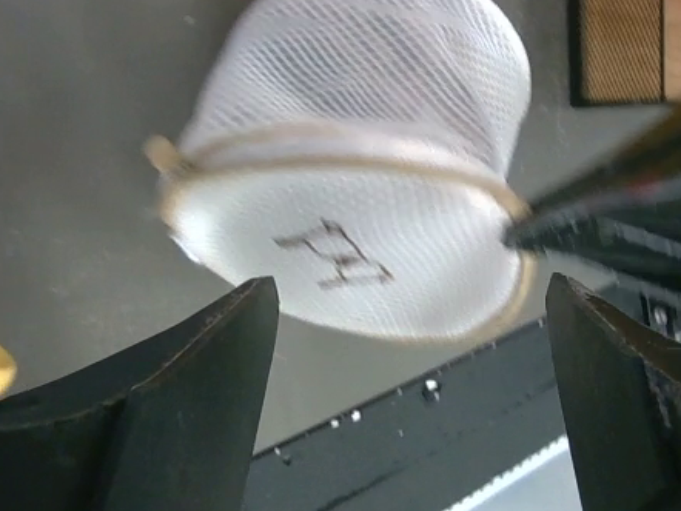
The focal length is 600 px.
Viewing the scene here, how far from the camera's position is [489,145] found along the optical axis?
0.261 meters

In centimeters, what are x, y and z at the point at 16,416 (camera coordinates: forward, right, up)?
(7.0, -3.5, -1.7)

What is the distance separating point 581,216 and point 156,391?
0.165 m

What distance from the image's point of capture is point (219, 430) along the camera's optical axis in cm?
11.1

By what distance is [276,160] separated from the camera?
8.41 inches

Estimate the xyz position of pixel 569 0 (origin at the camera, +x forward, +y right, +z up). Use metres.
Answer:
(0.487, 0.197, 0.220)

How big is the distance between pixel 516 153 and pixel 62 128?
33.2 cm

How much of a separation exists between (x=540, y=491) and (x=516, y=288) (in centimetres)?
37.0

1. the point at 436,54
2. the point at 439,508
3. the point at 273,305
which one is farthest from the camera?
the point at 439,508

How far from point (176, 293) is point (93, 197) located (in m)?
0.075

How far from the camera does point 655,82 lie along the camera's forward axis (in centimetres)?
52.5

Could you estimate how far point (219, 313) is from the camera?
119 mm

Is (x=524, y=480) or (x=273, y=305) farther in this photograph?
(x=524, y=480)

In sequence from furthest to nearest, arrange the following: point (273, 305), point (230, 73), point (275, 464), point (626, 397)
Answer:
point (275, 464)
point (230, 73)
point (273, 305)
point (626, 397)

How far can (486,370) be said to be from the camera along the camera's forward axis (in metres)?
0.501

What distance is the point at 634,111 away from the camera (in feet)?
1.764

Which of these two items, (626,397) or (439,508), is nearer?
(626,397)

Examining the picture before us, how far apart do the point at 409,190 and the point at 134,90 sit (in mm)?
221

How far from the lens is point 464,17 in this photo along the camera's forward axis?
289 mm

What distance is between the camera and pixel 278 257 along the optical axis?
26.0 cm

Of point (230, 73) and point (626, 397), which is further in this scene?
point (230, 73)

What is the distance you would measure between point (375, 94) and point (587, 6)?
32.8cm

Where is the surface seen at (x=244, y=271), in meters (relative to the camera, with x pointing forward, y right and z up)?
(0.274, -0.042, -0.007)
